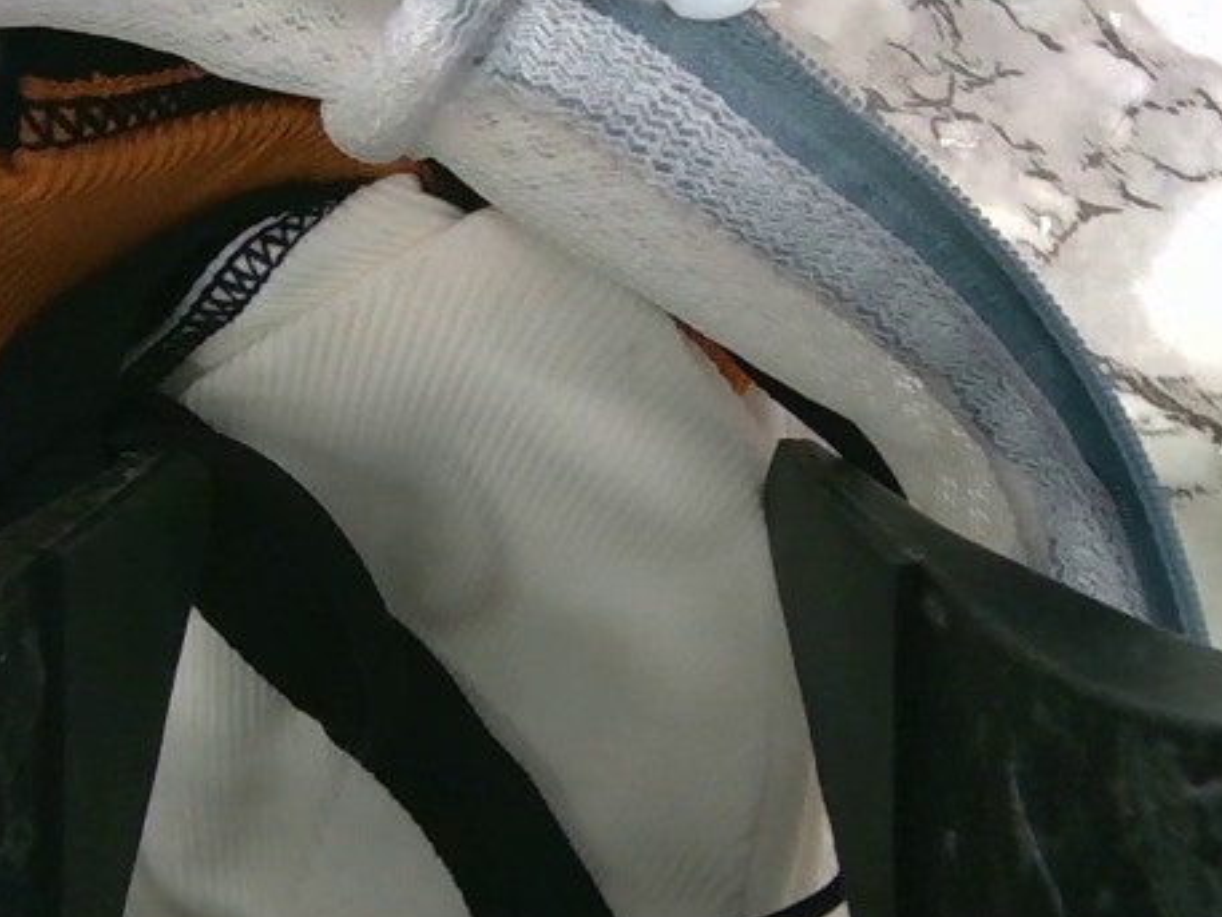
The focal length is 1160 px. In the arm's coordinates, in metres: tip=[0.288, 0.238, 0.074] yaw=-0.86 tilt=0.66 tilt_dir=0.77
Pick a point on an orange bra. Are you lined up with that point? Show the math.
Orange bra: pixel (17, 231)
Going straight down, the gripper lands at: (479, 460)
Error right in the picture ≈ -0.051 m
Error up in the picture ≈ 0.032 m
Picture right, in the arm's axes = (cos(yaw), sin(yaw)) = (cos(-0.86), sin(-0.86)) = (0.652, -0.758)
Picture up, in the arm's axes = (-sin(yaw), cos(yaw)) = (0.758, 0.652)
Move = error right × picture right + error up × picture up = -0.051 × (0.652, -0.758) + 0.032 × (0.758, 0.652) = (-0.009, 0.060) m
Target = tip + move = (0.288, 0.238) + (-0.009, 0.060) = (0.279, 0.298) m
Length of the move = √((-0.009)² + 0.060²) = 0.061 m
Lined up (within 0.02 m)? 0.061 ≥ 0.02, so no
